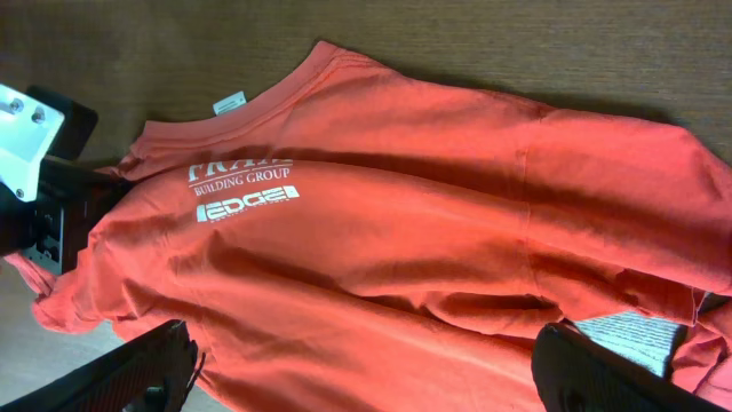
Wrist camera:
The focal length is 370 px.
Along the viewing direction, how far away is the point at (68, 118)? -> Roughly 25.3 centimeters.
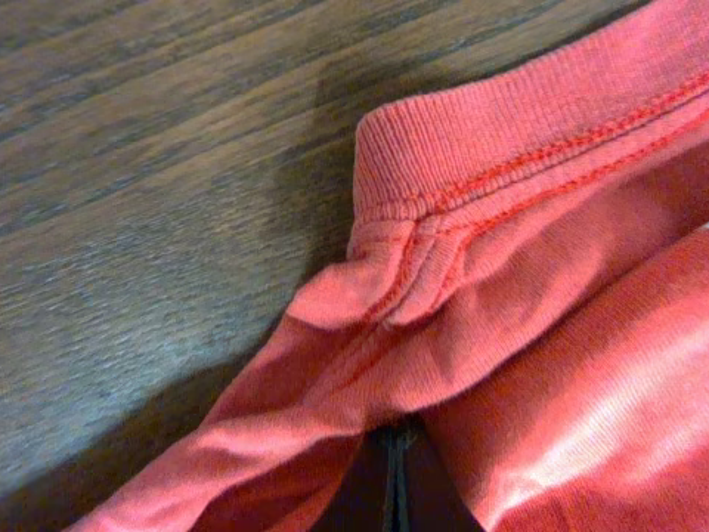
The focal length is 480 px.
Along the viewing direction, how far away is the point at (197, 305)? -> Roughly 9.8 centimeters.
